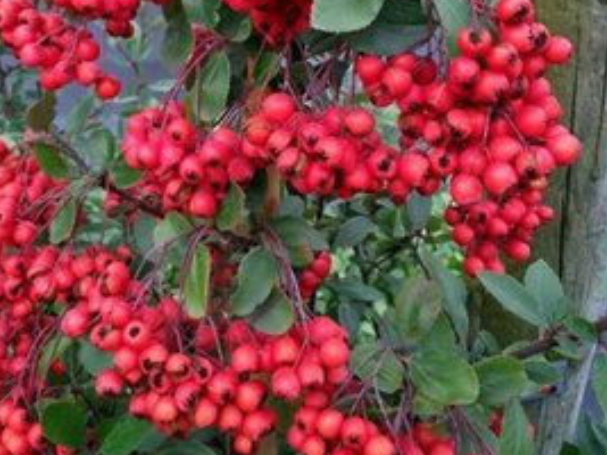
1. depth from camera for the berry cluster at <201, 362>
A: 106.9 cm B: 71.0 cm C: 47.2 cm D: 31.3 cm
C
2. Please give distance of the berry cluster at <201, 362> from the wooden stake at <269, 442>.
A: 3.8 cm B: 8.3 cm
B
